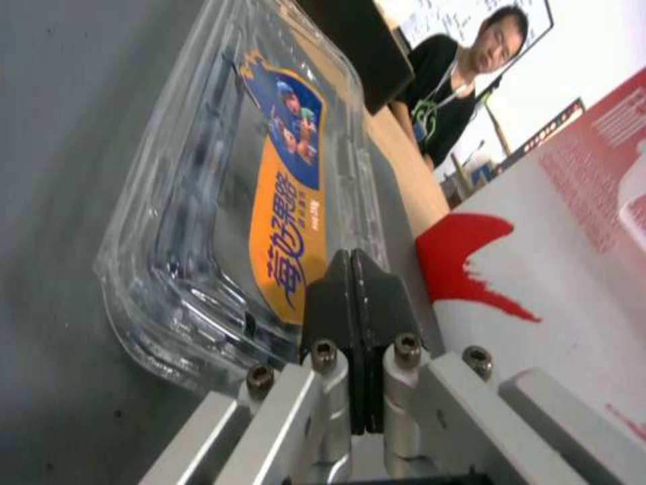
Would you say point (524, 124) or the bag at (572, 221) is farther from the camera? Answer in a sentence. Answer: In terms of distance to the camera, between point (524, 124) and the bag at (572, 221) the larger belongs to point (524, 124).
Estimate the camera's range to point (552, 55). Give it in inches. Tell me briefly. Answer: The distance between the lens and point (552, 55) is 96.1 in.
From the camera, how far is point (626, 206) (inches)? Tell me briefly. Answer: Measured from the camera, point (626, 206) is 9.3 in away.
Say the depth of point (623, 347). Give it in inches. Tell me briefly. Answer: The z-distance from the camera to point (623, 347) is 8.6 in.
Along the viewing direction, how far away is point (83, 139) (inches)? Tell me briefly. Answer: Point (83, 139) has a depth from the camera of 4.3 in.
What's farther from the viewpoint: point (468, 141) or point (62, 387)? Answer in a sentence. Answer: Between point (468, 141) and point (62, 387), the more distant from the lens is point (468, 141).
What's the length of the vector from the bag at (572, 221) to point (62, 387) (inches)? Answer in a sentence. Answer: The vector from the bag at (572, 221) to point (62, 387) has a length of 12.9 in.
